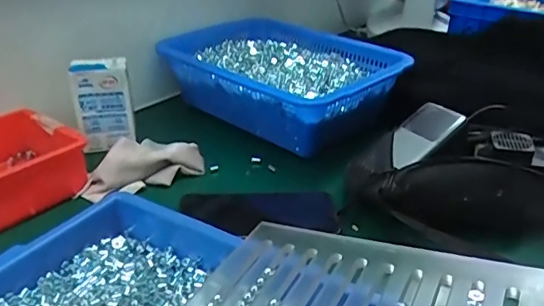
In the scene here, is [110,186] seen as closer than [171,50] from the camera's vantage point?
Yes

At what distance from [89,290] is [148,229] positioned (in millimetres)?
83

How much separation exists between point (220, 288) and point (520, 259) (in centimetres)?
28.3

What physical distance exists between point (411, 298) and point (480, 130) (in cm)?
31.5

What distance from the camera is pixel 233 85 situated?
2.022 feet

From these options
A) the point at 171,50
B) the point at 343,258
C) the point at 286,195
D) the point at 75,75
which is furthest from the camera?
the point at 171,50

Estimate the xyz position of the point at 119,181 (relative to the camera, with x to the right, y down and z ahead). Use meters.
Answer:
(-0.165, 0.031, 0.542)

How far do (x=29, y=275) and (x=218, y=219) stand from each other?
0.196 meters

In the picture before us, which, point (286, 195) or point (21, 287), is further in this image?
point (286, 195)

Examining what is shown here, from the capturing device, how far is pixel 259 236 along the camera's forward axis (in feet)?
1.310

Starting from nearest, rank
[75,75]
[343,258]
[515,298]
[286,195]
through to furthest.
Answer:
[515,298], [343,258], [286,195], [75,75]

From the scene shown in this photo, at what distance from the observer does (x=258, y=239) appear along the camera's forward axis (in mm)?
397

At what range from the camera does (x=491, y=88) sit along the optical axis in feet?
2.515

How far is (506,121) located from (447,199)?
19.6cm

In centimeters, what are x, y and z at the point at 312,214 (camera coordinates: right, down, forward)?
(4.2, 6.3, 51.8)

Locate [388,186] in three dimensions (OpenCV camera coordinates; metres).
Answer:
(0.111, 0.032, 0.478)

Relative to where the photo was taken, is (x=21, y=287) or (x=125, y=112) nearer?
(x=21, y=287)

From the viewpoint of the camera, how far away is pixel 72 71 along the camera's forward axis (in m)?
0.586

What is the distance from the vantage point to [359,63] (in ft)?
2.400

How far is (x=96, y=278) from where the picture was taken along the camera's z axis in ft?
1.336

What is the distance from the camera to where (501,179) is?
0.480 metres

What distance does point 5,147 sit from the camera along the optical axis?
588 millimetres

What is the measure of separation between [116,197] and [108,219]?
2.3cm
